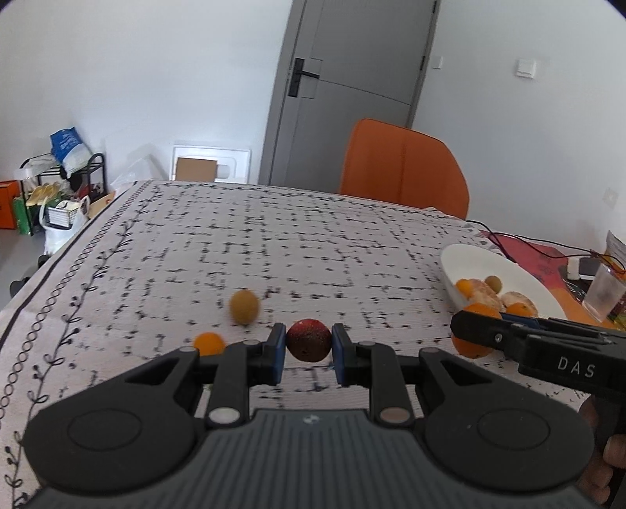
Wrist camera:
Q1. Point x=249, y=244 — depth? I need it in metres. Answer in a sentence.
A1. It's about 0.331 m away.

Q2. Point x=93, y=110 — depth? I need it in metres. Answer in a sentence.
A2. It's about 1.211 m away.

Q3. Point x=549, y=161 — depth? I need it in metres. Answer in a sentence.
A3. It's about 0.739 m away.

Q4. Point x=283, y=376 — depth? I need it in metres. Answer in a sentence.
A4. It's about 0.197 m away.

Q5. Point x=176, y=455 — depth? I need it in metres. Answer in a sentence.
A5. It's about 0.043 m away.

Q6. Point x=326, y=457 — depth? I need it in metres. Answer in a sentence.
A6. It's about 0.047 m away.

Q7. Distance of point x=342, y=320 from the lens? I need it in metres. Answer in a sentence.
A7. I'd estimate 0.259 m.

